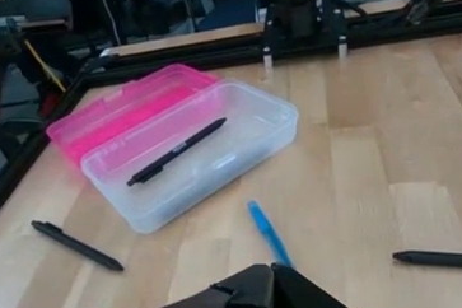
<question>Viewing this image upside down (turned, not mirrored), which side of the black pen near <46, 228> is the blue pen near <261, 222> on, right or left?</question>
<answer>Left</answer>
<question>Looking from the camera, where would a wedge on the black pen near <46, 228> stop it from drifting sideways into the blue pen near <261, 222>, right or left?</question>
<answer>Right</answer>
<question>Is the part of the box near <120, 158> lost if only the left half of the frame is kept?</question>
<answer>No</answer>
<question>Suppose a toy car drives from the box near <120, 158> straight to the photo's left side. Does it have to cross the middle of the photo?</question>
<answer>No</answer>
